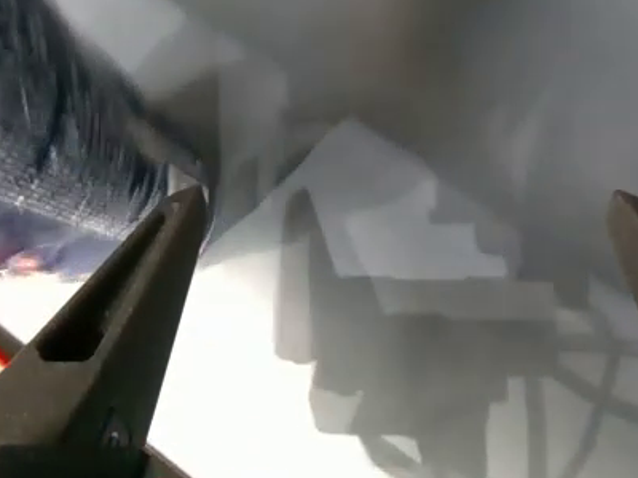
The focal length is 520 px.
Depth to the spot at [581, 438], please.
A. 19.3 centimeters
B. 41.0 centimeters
A
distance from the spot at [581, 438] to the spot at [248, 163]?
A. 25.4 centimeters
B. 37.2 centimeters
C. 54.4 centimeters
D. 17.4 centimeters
D
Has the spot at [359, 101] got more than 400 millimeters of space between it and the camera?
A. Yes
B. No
B
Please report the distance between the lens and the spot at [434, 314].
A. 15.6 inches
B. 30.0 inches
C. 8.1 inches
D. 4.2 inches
C
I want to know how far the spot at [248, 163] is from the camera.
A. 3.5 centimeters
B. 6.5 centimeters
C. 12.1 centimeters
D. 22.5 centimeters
D
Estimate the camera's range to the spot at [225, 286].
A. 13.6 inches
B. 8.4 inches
B
